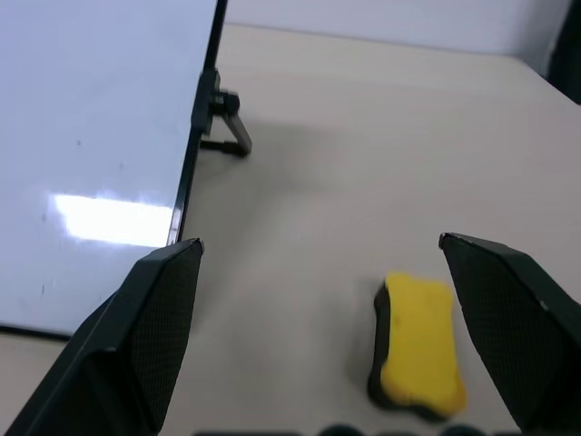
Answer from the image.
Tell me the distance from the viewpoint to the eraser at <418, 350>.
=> 171 mm
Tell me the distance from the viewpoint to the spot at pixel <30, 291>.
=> 167 mm
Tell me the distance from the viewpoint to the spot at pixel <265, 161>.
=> 295 mm
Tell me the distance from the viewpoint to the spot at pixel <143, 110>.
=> 190 mm
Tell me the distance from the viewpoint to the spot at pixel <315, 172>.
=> 293 mm
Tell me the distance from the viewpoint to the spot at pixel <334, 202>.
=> 269 mm
